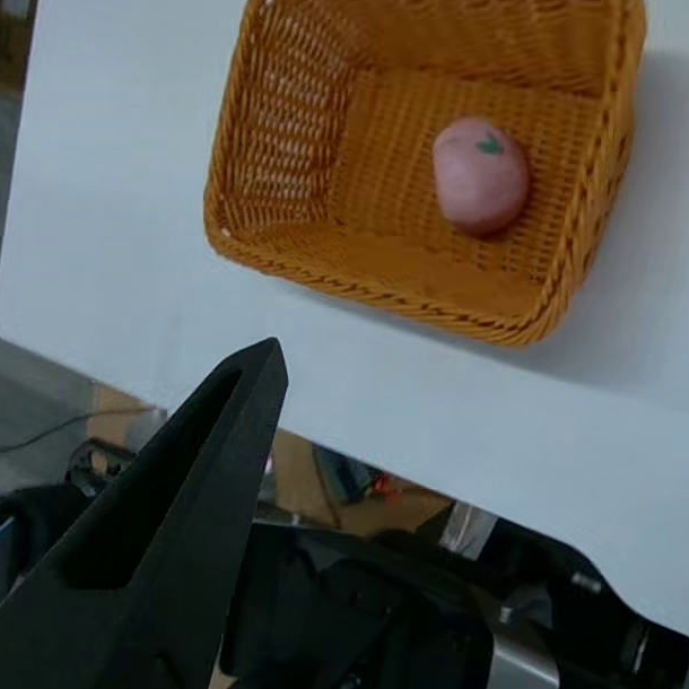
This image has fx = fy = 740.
**How wide is the peach at 478,176, for grasping purposes?**
2.2 inches.

**Say the depth of the basket at 312,130.**
18.4 inches.

**What depth would a depth sensor at the camera report for the peach at 478,176?**
15.7 inches.

